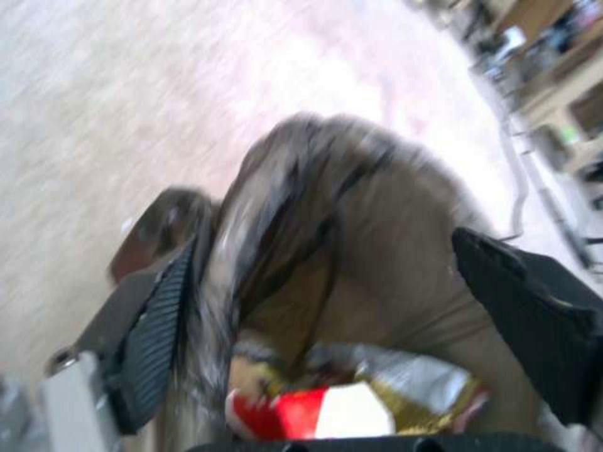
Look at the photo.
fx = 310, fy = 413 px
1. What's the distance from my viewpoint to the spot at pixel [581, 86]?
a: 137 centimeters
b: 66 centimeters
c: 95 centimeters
a: 137 centimeters
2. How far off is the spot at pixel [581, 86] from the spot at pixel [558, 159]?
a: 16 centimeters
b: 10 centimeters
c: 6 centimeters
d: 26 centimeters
d: 26 centimeters
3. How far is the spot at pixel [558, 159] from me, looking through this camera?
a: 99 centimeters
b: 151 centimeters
b: 151 centimeters
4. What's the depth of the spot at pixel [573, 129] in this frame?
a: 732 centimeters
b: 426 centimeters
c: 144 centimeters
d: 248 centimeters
c: 144 centimeters
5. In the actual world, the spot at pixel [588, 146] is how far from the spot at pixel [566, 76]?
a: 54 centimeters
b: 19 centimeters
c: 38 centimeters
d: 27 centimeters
d: 27 centimeters
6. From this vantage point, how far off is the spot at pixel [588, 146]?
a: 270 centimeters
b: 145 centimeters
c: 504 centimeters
b: 145 centimeters
